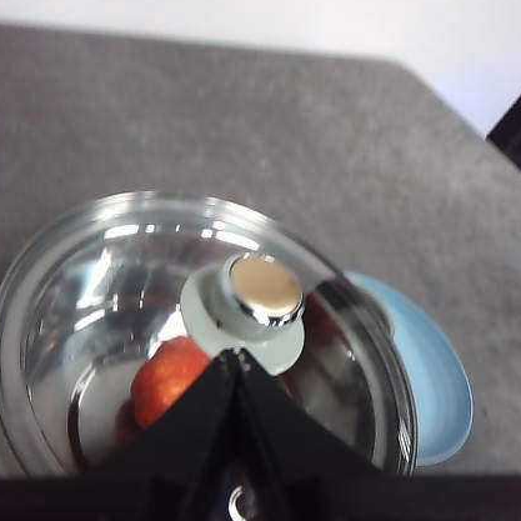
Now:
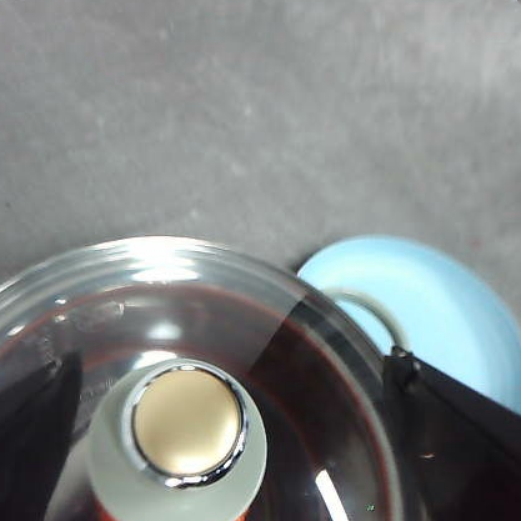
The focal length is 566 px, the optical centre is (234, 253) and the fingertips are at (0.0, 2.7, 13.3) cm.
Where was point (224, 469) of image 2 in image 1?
[288, 319]
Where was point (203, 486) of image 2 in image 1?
[273, 326]
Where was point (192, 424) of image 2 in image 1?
[266, 289]
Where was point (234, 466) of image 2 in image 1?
[288, 328]
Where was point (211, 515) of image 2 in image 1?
[270, 357]
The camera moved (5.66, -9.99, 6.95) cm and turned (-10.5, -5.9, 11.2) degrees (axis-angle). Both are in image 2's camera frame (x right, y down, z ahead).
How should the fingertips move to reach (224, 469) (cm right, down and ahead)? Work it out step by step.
Match in image 1: (288, 319)
Lens distortion: small
Corrected for the turn = (288, 319) rotated by (10.5, 5.9, -11.2) degrees = (349, 198)
Parallax in y = 198 − 469 = -271 px
Pixels from centre = 198 − 253 = -55 px
Depth = (focal length × move down − pixels from centre × move ahead) / parallax = (566 × (-9.99) − (-55) × 6.95) / (-271) = (-5654.34 − (-382.25)) / (-271) = -5272.09 / (-271) = 19.5 cm
Right of the camera = (x − centre x) × depth / focal length = (224 − 234) × 19.5 / 566 = -0.3 cm
Down from the camera = (y − centre y) × depth / focal length = (469 − 253) × 19.5 / 566 = 7.4 cm
Offset = (right, down, depth) − fingertips = (-0.3, 7.4, 19.5) − (0.0, 2.7, 13.3) = (-0.3, 4.7, 6.2) cm
If I closed now, would that point be between the fingertips? no
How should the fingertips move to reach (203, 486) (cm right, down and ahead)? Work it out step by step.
Match in image 1: (273, 326)
Lens distortion: small
Corrected for the turn = (273, 326) rotated by (10.5, 5.9, -11.2) degrees = (335, 208)
Parallax in y = 208 − 486 = -278 px
Pixels from centre = 208 − 253 = -45 px
Depth = (focal length × move down − pixels from centre × move ahead) / parallax = (566 × (-9.99) − (-45) × 6.95) / (-278) = (-5654.34 − (-312.75)) / (-278) = -5341.59 / (-278) = 19.2 cm
Right of the camera = (x − centre x) × depth / focal length = (203 − 234) × 19.2 / 566 = -1.1 cm
Down from the camera = (y − centre y) × depth / focal length = (486 − 253) × 19.2 / 566 = 7.9 cm
Offset = (right, down, depth) − fingertips = (-1.1, 7.9, 19.2) − (0.0, 2.7, 13.3) = (-1.1, 5.2, 5.9) cm
If I closed now, would that point be between the fingertips? no
